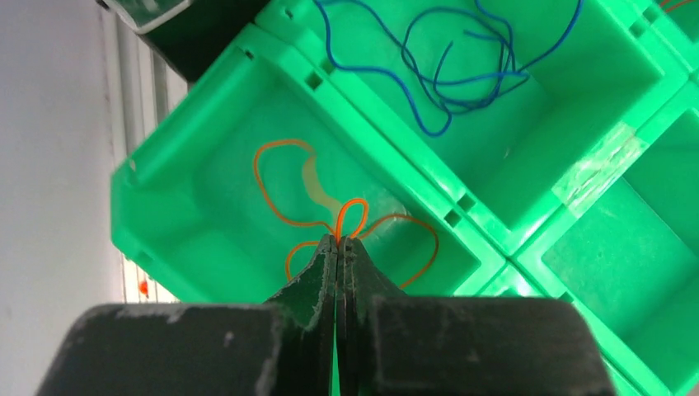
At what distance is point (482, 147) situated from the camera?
0.789 feet

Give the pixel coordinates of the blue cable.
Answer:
(433, 130)

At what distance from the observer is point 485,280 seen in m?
0.170

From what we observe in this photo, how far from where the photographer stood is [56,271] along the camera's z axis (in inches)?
8.70

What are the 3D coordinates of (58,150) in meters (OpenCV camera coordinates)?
(-0.186, -0.031, 0.225)

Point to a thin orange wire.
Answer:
[353,201]

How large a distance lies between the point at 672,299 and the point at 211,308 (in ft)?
1.121

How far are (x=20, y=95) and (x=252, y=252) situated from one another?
0.517ft

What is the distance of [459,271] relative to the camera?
0.578 ft

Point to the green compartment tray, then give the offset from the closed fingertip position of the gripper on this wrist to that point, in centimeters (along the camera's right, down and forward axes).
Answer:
(206, 87), offset (-7.5, -7.9, 4.5)

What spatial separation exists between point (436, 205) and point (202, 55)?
15.8cm

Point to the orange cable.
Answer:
(280,142)

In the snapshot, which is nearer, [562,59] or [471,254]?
[471,254]

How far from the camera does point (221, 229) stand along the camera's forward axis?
23.5cm

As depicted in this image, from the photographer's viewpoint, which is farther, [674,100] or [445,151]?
[445,151]

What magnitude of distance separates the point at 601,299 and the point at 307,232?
0.218 metres

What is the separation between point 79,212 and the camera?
0.244m

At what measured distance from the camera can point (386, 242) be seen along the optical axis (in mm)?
246

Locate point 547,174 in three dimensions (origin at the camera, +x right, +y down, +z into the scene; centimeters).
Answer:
(10.0, -1.2, 17.9)

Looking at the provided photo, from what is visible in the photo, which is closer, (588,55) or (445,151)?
(588,55)

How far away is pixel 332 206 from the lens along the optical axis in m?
0.241
